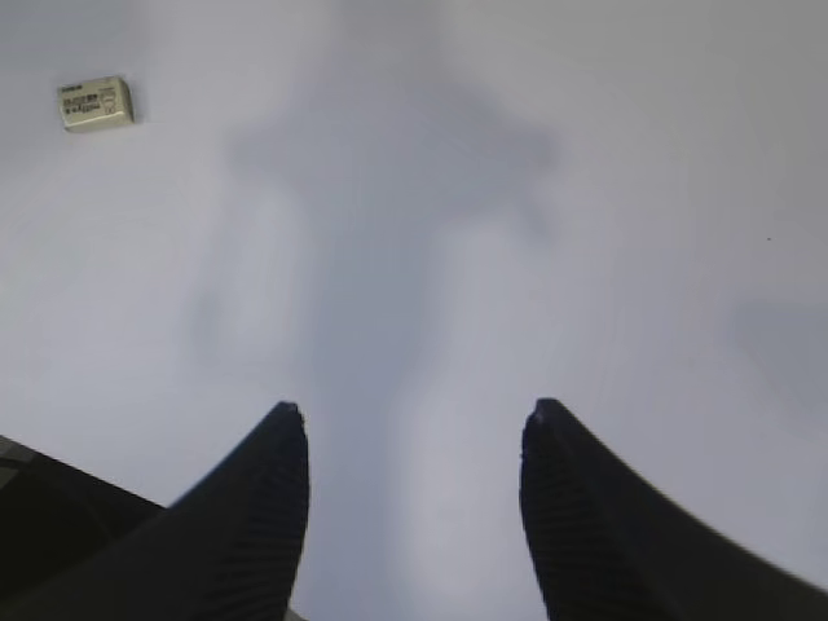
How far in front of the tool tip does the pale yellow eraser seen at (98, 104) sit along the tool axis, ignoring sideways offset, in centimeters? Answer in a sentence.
The forward offset of the pale yellow eraser seen at (98, 104) from the gripper's fingertips along the gripper's axis is 23.7 cm.
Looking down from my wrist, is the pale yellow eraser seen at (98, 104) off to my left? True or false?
True.
